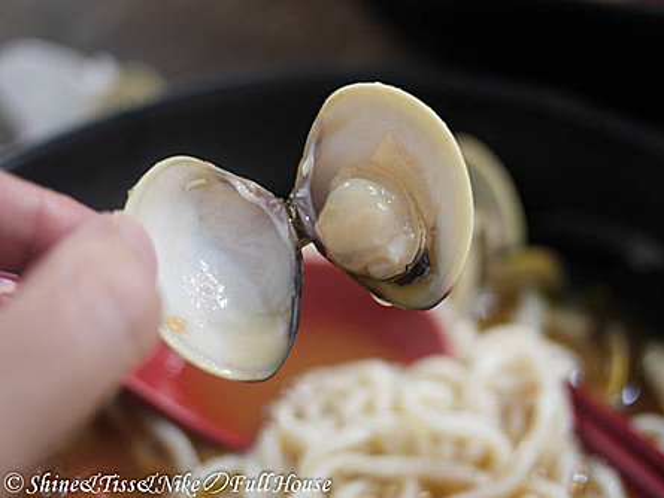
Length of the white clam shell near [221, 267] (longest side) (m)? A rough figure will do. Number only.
0.04
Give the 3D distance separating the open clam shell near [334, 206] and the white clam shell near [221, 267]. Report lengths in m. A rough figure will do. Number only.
0.02
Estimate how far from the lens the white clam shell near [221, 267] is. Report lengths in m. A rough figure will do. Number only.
0.19
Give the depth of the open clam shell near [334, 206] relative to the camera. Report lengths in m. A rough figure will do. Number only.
0.19
